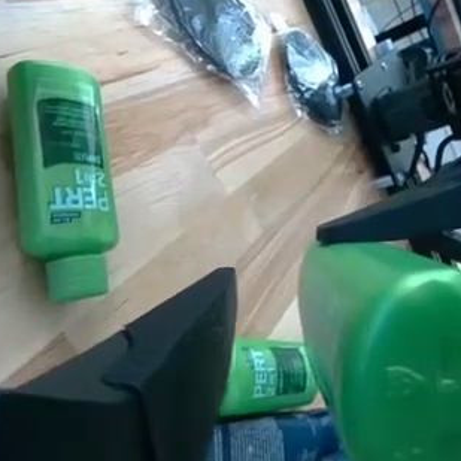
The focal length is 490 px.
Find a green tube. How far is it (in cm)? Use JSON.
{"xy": [61, 157], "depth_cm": 19.5}
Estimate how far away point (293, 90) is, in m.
0.43
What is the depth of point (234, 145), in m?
0.34
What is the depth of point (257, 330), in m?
0.31
